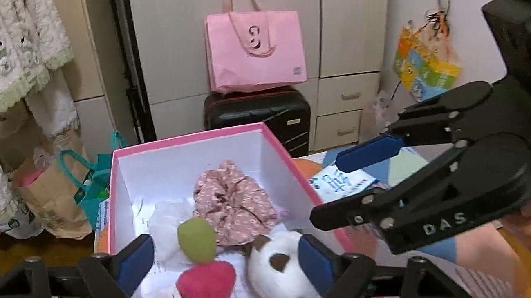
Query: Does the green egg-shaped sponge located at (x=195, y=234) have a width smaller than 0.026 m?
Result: no
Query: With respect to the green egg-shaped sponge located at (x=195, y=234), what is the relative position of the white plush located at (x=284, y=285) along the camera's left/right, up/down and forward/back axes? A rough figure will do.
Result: right: 0.08 m, down: 0.03 m and back: 0.07 m
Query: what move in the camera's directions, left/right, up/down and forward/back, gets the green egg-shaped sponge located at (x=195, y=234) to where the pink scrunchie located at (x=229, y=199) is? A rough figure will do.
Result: right: 0.04 m, up: 0.03 m and forward: 0.04 m
